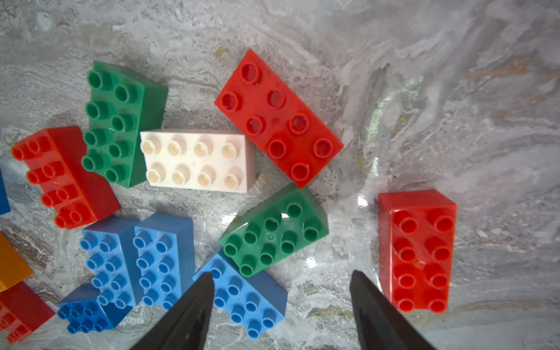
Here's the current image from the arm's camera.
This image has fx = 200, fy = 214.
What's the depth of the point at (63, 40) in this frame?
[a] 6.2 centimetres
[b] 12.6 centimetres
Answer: [b]
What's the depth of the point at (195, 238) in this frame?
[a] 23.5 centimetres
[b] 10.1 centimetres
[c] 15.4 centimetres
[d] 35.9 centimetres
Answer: [c]
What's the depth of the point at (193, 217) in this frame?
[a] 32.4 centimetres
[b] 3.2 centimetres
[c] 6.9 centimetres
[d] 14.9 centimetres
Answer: [d]
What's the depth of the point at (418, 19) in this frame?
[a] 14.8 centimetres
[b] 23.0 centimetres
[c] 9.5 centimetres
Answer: [c]
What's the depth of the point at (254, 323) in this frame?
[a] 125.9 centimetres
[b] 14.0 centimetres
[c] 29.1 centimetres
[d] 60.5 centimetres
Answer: [b]
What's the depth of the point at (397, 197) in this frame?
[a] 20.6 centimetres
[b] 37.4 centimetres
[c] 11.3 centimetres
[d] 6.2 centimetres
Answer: [c]
